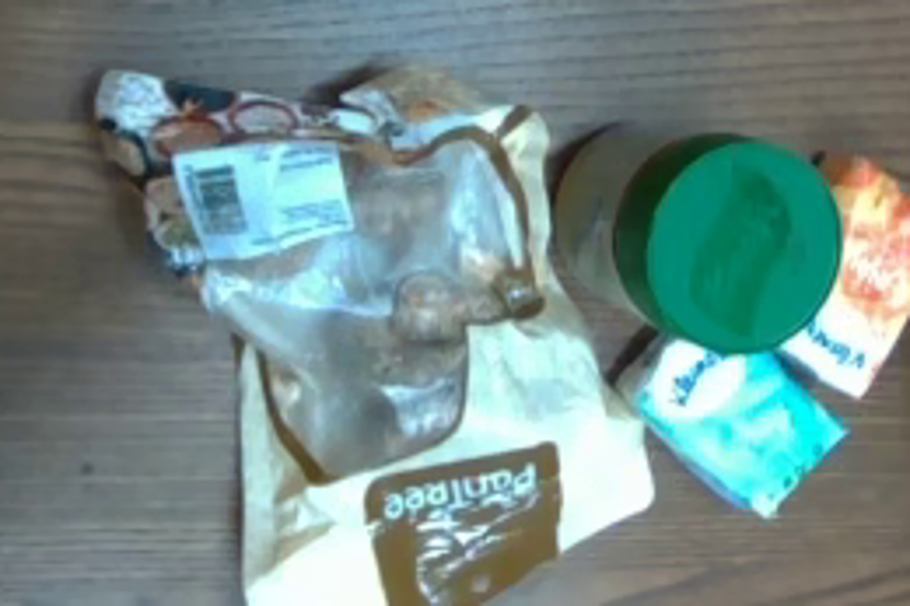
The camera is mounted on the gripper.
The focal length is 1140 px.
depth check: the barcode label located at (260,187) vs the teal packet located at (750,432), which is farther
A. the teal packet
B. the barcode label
A

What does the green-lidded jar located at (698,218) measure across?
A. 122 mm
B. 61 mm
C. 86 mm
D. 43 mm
B

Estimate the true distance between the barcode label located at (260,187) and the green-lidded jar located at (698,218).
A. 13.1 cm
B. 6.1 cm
A

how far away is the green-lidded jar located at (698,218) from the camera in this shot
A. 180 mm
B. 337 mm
B

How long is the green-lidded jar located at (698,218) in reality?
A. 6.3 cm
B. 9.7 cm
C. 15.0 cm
B

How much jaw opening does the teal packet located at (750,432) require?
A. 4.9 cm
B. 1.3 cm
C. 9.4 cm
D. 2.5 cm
A

